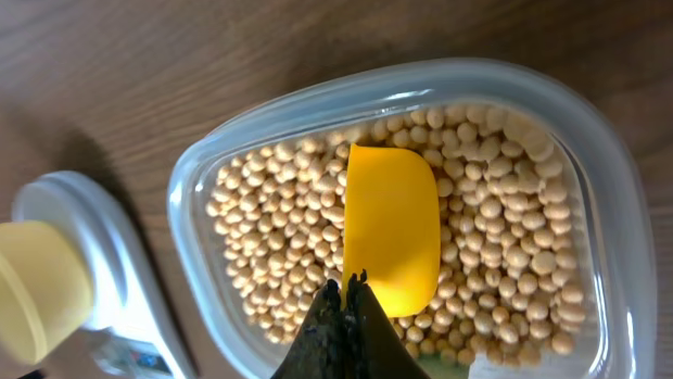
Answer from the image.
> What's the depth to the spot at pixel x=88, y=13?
Maybe 25.0 centimeters.
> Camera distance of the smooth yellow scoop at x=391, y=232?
Close to 10.9 centimeters.
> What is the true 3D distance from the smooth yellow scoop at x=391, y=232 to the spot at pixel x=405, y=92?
4.2 centimeters
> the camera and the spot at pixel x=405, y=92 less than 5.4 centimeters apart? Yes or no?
no
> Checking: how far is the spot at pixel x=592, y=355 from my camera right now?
The spot at pixel x=592, y=355 sits about 9.8 centimeters away.
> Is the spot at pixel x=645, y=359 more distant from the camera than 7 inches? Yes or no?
no
